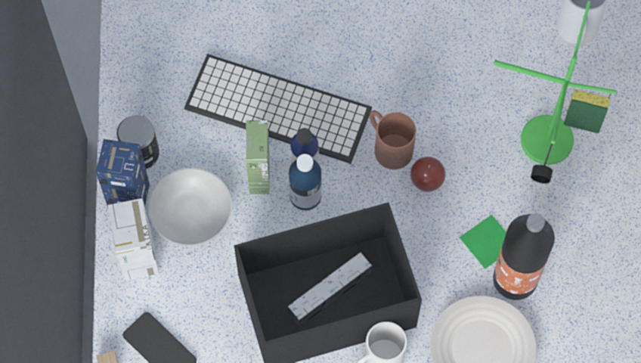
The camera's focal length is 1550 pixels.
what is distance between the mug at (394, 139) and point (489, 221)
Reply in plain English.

0.26 meters or so.

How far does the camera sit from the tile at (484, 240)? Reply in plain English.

It's about 3.04 meters away.

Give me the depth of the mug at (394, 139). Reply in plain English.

3.12 meters, roughly.

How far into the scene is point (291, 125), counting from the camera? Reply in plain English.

Roughly 3.12 meters.

